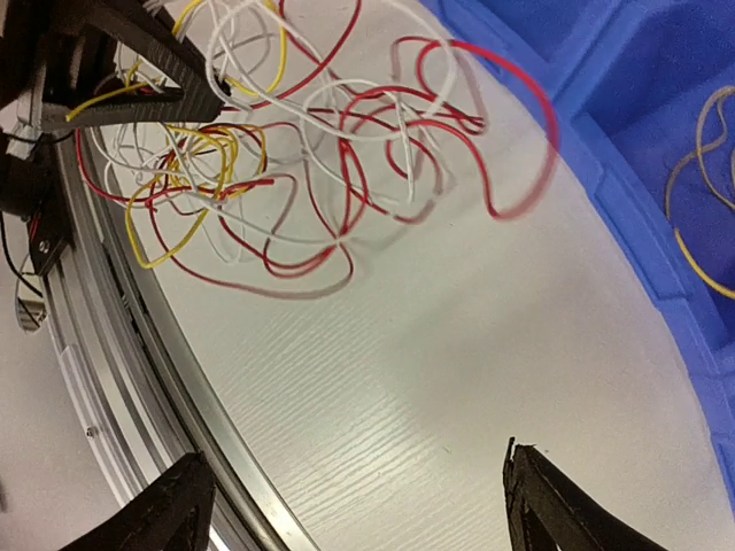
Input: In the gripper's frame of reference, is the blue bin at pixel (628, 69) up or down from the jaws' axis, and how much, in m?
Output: Shift 0.114 m up.
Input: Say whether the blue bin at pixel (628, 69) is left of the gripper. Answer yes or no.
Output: no
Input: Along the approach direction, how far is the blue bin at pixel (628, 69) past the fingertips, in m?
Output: 0.105 m more.
